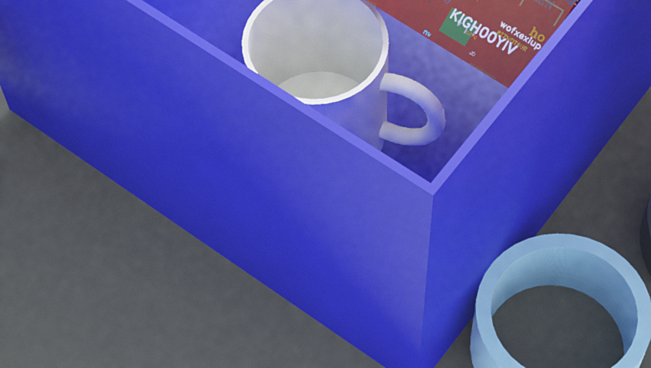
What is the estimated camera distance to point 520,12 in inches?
31.42

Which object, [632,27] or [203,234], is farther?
[203,234]

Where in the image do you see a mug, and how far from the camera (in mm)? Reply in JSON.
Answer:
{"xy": [335, 65], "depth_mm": 910}

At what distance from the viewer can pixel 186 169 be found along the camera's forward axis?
0.800 m

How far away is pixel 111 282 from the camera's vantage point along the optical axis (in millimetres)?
861

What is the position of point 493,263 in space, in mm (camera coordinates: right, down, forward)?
(89, 42, 808)

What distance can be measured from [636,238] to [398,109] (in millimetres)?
159

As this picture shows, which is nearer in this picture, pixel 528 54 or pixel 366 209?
pixel 366 209

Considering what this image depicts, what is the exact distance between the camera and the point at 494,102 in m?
0.910

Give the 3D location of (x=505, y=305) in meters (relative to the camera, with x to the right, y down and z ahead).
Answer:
(0.100, 0.068, 0.849)

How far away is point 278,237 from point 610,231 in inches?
8.02

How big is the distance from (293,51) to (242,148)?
0.582ft

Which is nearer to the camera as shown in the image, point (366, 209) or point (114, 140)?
point (366, 209)

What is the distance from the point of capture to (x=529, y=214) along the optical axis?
821mm

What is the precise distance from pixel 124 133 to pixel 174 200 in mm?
53

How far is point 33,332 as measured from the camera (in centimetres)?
84.7

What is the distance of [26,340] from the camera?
845 mm

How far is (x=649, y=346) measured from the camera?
835 millimetres
